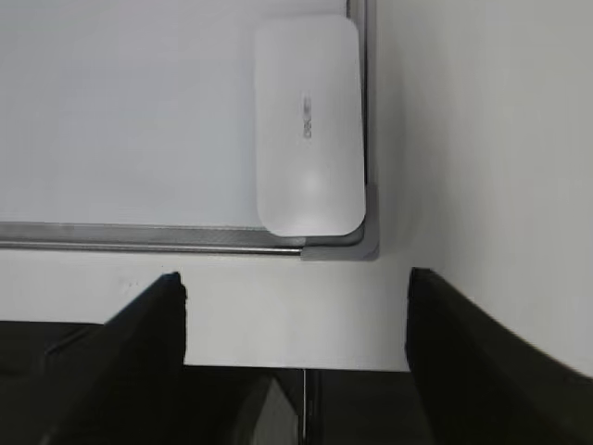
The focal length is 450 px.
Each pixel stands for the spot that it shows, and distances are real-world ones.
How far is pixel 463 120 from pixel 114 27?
0.24m

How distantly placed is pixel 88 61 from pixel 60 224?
11.2 centimetres

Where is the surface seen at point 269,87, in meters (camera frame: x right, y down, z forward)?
(-0.018, -0.070, 0.272)

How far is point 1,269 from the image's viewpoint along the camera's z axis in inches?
12.02

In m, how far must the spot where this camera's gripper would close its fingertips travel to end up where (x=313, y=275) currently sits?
0.17

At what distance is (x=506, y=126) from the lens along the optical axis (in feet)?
0.96

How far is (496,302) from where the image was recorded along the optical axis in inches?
10.97

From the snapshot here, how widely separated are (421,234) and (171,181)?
0.16 metres

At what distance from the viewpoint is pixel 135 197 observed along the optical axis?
296 millimetres

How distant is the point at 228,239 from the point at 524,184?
0.618 feet

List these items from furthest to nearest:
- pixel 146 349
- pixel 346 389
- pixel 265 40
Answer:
1. pixel 346 389
2. pixel 265 40
3. pixel 146 349

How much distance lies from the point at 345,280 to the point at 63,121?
0.703 feet

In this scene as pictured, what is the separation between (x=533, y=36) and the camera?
0.979 ft

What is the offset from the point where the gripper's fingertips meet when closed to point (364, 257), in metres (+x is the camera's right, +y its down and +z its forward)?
(0.041, 0.006, 0.153)

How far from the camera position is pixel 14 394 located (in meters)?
0.07

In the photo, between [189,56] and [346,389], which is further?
[346,389]

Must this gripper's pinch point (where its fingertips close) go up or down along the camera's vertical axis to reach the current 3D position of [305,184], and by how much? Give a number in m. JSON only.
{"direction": "up", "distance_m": 0.038}

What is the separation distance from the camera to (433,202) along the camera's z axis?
289mm

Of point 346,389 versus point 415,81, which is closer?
point 415,81

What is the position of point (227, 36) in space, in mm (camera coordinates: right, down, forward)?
(-48, -113, 306)

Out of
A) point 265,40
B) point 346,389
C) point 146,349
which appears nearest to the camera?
point 146,349

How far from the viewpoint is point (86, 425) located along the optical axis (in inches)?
2.56

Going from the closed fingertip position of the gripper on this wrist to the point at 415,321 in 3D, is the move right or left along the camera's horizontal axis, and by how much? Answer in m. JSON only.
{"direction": "right", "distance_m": 0.029}

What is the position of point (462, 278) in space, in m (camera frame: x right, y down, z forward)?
(0.101, 0.045, 0.282)

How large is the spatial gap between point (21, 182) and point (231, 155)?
14.1 cm

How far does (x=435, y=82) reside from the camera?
299 millimetres

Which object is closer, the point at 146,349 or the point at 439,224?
the point at 146,349
